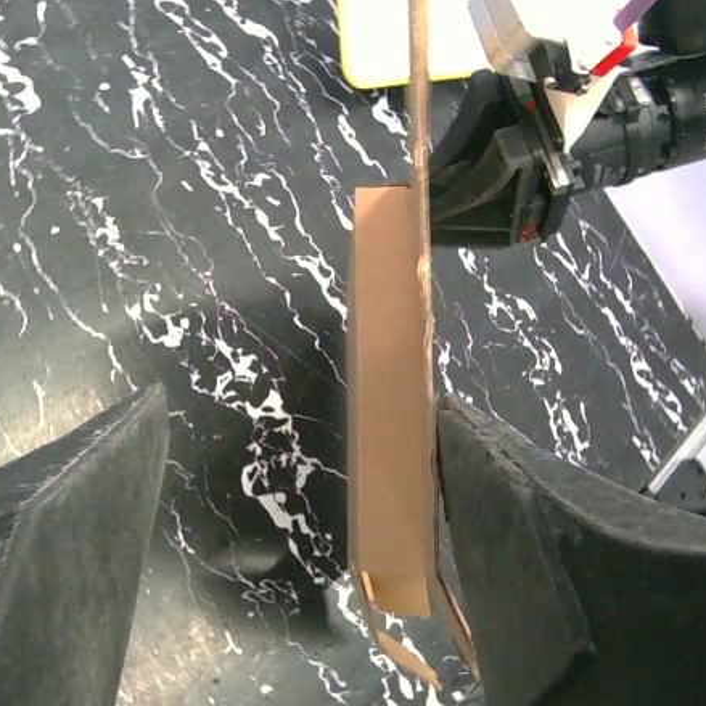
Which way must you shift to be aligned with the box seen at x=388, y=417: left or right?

Right

